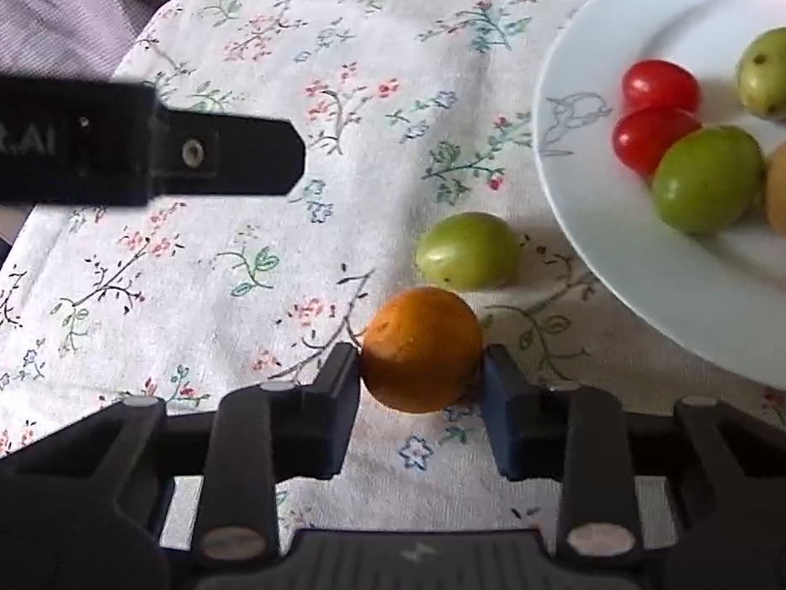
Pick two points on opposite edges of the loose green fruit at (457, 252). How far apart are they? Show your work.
Physical size ≈ 3.2 cm
Edge pixels: (414, 252), (521, 252)
Apparent size = 521 - 414 = 107 px
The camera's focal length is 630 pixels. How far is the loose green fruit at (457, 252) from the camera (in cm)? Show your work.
Distance from the camera = focal length · physical size / apparent size = 630 · 3.2 / 107 = 18.8 cm
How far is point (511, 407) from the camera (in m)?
0.10
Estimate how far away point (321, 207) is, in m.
0.24
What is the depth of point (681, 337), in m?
0.14
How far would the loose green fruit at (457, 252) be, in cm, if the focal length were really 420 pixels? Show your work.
Distance from the camera = focal length · physical size / apparent size = 420 · 3.2 / 107 = 12.6 cm
